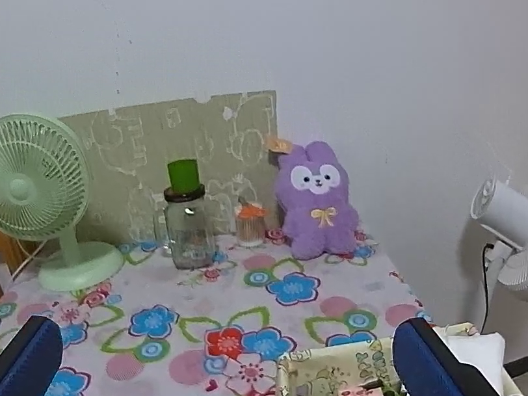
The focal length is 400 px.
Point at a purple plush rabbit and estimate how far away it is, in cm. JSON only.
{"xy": [321, 220], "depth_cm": 67.7}
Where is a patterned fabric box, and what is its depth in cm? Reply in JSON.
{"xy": [311, 378], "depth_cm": 33.7}
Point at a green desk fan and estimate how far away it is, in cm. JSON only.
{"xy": [25, 167], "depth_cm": 54.6}
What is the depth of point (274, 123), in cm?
76.3
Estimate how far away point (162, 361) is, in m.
0.480
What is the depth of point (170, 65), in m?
0.719
